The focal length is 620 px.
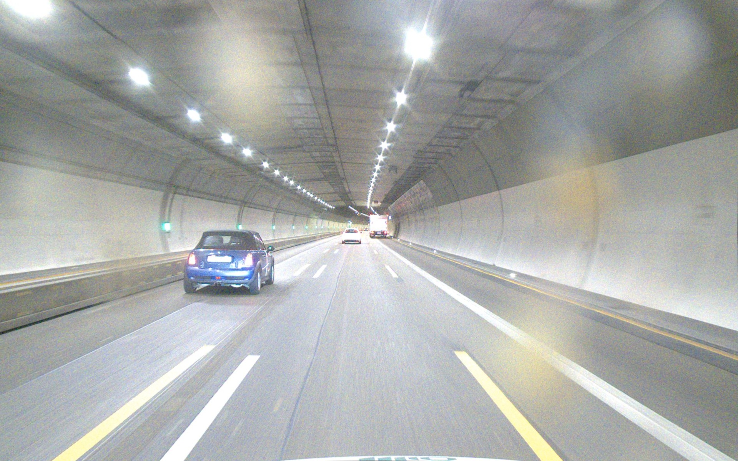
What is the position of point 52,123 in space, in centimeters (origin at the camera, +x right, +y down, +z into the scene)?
(-933, -286, 1798)

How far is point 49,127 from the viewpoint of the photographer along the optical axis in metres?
18.0

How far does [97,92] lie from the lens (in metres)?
15.8

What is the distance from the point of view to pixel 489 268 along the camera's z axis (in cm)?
2272

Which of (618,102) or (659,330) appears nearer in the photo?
(659,330)

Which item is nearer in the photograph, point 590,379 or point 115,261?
point 590,379

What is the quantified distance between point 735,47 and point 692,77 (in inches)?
51.4

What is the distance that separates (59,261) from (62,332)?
12.6 metres

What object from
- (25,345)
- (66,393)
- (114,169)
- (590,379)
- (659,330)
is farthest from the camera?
(114,169)

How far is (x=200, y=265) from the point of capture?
12.6m

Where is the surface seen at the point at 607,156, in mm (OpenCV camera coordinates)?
(5423, -1568, 14503)

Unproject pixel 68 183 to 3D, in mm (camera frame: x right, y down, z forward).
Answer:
(-10253, -1398, 20795)

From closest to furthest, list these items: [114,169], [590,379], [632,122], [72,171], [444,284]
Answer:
[590,379] → [632,122] → [444,284] → [72,171] → [114,169]

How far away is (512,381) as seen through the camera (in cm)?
637

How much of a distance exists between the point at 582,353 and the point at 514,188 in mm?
15856

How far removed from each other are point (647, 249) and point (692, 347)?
4.94 m

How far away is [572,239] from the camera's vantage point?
17.3 m

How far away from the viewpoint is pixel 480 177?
28101mm

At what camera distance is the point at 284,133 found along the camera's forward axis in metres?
26.1

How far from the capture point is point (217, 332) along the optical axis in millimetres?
9184

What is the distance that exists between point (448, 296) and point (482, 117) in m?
8.28

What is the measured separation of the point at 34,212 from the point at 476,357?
1645cm

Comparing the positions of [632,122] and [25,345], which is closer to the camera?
[25,345]
